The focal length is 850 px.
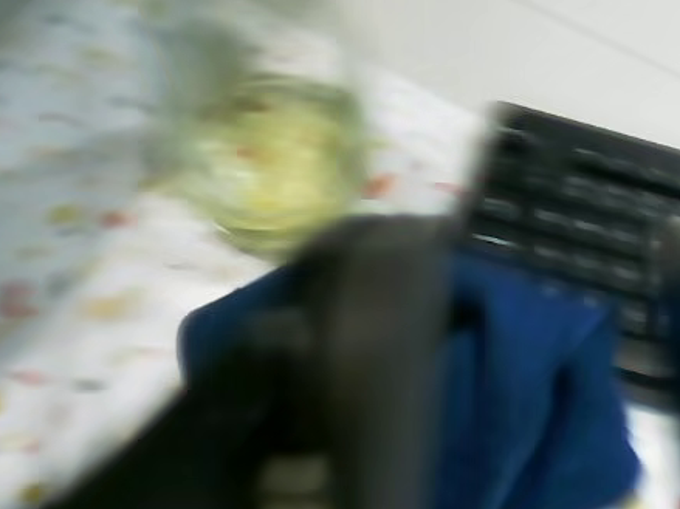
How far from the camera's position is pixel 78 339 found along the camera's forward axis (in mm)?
412

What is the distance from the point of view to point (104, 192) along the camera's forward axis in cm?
44.6

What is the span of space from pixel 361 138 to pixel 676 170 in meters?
0.156

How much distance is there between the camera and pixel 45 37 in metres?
0.490

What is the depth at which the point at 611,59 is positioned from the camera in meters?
0.463

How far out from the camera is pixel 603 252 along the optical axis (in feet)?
1.277

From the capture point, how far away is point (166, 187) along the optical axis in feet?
1.459

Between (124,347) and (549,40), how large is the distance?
271 mm

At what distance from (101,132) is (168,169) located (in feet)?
0.126

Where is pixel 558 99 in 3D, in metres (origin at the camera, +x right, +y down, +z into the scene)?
(0.117, -0.083, 0.453)

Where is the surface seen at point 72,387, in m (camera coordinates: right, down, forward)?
(-0.113, 0.060, 0.403)

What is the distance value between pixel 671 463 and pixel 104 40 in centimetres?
35.5

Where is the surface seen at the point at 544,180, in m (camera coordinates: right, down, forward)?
(0.099, -0.037, 0.409)

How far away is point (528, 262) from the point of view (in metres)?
0.390

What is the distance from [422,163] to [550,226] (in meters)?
0.077

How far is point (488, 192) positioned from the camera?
40.7 centimetres

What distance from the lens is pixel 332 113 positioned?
0.422 metres

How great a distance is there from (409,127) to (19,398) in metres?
0.220
